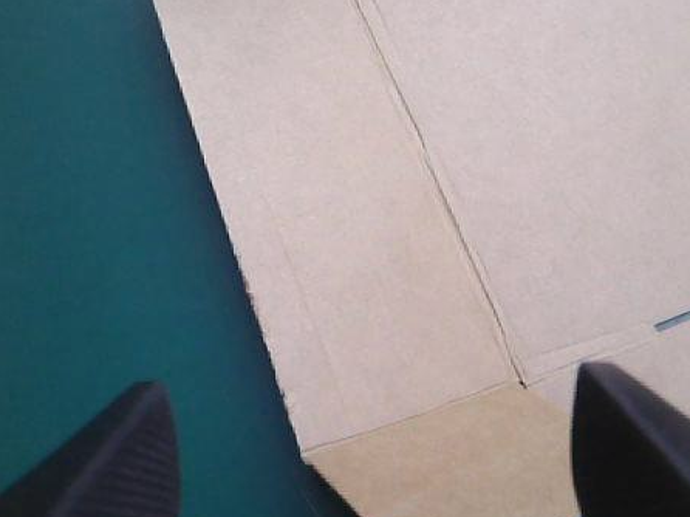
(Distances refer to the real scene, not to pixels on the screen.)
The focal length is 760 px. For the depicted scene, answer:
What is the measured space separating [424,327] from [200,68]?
16.9 centimetres

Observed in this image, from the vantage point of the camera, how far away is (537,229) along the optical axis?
0.335m

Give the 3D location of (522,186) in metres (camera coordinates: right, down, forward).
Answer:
(0.080, -0.033, 0.342)

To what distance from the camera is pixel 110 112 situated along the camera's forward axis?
14.74 inches

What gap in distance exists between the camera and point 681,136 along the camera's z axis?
34.2 cm

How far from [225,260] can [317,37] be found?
0.123 m

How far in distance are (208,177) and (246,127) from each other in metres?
0.030

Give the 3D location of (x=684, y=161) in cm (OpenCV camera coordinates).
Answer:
(15.1, -4.3, 33.8)

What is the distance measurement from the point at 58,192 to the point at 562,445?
24.9 cm

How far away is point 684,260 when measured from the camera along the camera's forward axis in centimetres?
32.3

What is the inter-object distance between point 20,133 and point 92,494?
324 millimetres

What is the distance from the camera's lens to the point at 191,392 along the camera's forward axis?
1.068ft

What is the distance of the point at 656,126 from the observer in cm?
34.5

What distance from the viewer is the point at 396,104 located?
14.26 inches

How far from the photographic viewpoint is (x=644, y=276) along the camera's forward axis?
323mm

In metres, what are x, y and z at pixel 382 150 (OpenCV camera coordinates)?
(0.018, -0.050, 0.354)

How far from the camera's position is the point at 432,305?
328 millimetres

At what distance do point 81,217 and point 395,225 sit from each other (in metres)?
0.145
